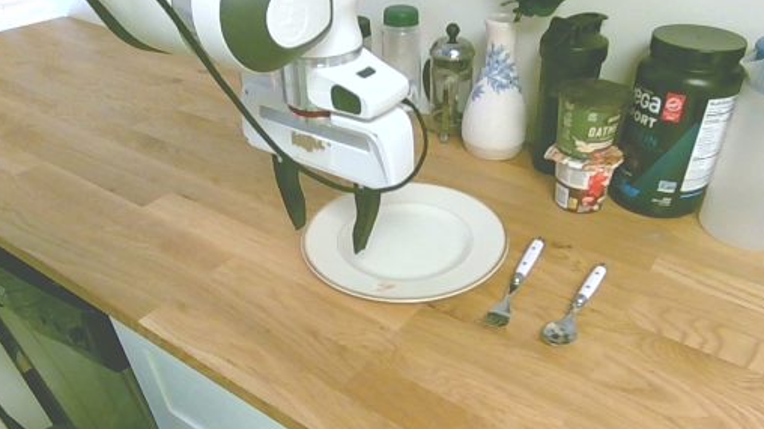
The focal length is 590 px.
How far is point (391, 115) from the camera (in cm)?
54.6
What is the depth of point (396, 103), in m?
0.54
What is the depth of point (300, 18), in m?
0.44
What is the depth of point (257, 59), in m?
0.43
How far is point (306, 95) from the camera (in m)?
0.54
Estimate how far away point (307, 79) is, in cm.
52.4
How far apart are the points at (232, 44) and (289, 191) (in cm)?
25.5
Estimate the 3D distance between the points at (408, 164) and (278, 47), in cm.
17.9
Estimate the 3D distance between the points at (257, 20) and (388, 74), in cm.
15.9
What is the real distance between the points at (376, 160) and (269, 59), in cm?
15.0
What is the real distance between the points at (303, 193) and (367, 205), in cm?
10.2
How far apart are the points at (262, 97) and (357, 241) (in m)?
0.18
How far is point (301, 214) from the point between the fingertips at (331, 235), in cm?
4.3
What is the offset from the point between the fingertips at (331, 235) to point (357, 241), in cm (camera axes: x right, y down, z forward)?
3.3, 0.9, -3.6
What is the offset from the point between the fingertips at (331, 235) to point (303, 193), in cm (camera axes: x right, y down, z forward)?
-3.2, -4.8, -0.8
